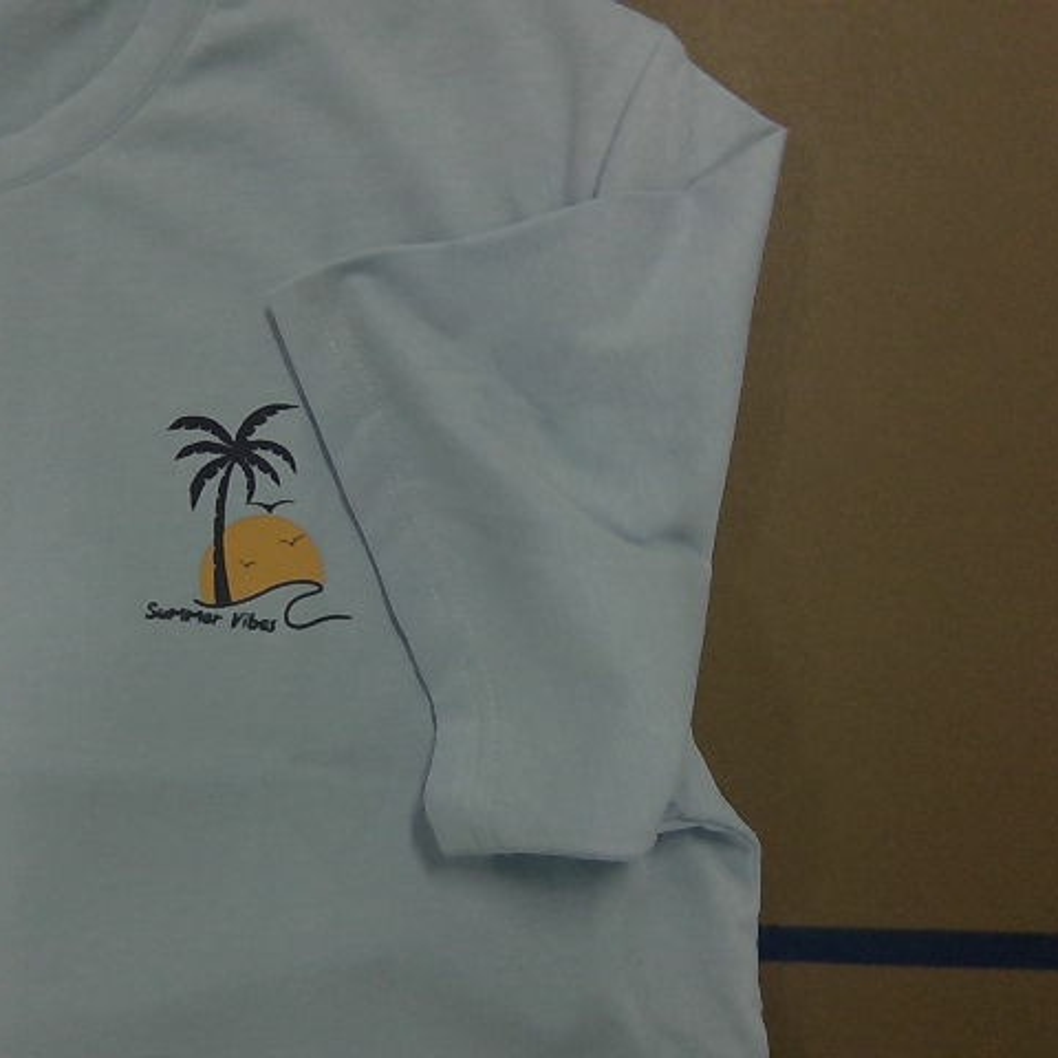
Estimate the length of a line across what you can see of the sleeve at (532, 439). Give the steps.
Real span ~ 12.6 cm
Opposite edges: (306, 403), (726, 470)
Span in pixels = sqrt((726 - 306)**2 + (470 - 403)**2) = 425 px
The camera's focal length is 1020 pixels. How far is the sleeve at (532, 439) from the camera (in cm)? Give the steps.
Distance = focal length * real span / span in pixels = 1020 * 12.6 / 425 = 30.2 cm
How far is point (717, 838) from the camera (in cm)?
28.6
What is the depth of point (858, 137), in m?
0.308
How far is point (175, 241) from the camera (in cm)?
32.0
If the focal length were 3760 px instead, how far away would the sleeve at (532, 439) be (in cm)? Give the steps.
Distance = focal length * real span / span in pixels = 3760 * 12.6 / 425 = 111.5 cm
